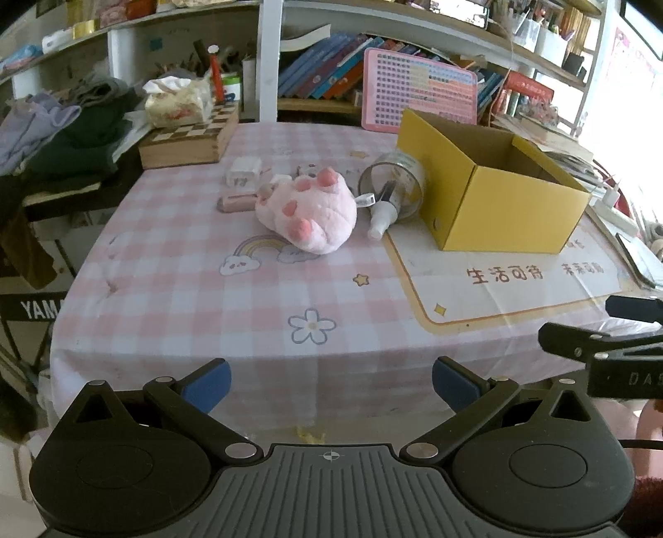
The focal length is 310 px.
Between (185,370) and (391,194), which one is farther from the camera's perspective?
(391,194)

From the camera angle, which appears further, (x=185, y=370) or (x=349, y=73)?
(x=349, y=73)

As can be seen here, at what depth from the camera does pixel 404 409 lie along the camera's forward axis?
312mm

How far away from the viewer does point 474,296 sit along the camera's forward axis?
1.028ft

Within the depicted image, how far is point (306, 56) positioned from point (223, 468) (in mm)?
813

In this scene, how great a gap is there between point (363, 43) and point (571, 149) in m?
0.620

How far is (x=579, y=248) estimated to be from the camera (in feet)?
1.422

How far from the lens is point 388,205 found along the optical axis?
356 millimetres

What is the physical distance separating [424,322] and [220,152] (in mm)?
423

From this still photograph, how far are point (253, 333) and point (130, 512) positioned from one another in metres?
0.222

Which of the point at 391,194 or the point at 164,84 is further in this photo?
the point at 164,84

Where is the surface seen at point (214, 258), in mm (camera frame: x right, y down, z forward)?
(-125, -28, 311)

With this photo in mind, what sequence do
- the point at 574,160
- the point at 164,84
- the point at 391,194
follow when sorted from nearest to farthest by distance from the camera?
the point at 391,194
the point at 164,84
the point at 574,160

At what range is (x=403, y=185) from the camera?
37.3cm

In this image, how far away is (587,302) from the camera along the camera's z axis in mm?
335

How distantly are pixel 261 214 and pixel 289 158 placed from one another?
9.26 inches

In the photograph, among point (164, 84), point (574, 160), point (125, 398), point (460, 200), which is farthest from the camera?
point (574, 160)

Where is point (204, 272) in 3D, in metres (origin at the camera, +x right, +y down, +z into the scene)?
(-0.131, -0.014, 0.296)

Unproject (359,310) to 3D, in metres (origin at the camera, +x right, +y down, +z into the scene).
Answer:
(0.024, 0.023, 0.285)

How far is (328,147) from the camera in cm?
55.0

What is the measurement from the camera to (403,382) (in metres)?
0.284

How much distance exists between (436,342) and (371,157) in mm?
398

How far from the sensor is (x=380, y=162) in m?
0.338
